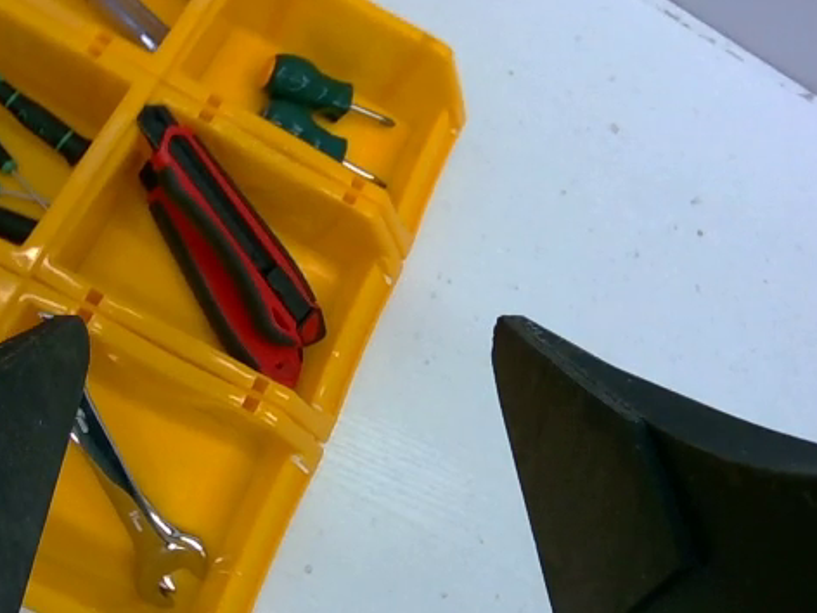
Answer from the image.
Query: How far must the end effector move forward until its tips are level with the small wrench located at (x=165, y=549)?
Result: 2.2 cm.
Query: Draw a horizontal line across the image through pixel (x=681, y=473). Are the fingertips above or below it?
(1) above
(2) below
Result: (1)
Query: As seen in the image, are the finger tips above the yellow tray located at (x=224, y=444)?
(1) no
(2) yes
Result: (2)
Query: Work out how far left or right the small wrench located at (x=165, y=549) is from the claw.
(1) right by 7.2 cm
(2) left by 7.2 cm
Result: (2)
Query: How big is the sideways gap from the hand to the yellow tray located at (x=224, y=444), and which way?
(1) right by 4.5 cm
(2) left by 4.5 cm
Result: (2)
